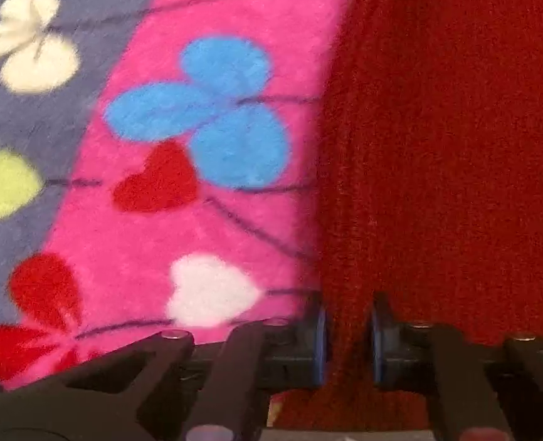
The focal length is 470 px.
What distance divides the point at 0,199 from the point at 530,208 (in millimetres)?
226

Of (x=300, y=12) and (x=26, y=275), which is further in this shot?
(x=300, y=12)

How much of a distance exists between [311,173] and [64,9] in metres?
0.150

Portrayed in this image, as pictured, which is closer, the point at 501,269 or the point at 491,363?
the point at 491,363

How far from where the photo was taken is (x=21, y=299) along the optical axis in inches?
6.49

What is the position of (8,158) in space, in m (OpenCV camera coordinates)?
(-0.115, -0.024, 0.178)

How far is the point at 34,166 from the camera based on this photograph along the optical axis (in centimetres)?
17.8

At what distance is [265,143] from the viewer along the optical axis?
0.189 meters

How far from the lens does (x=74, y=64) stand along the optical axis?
0.191 m

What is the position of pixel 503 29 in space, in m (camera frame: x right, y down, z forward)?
(0.121, -0.102, 0.212)

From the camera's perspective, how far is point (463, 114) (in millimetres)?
195

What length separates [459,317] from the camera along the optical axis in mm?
163

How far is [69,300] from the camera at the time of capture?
16.7cm

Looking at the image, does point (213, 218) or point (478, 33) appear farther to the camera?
point (478, 33)

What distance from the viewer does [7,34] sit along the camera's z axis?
0.194m

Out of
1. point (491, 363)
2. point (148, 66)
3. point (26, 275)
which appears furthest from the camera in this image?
point (148, 66)

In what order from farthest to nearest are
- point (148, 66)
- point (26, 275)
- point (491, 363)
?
point (148, 66) → point (26, 275) → point (491, 363)

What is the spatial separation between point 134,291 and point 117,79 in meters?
0.091

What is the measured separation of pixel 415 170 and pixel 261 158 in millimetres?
63

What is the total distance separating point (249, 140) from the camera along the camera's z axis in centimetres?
18.9

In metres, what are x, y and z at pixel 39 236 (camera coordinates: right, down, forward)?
(-0.094, 0.008, 0.172)

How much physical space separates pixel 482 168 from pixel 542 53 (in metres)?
0.090

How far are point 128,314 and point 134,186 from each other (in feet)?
0.162
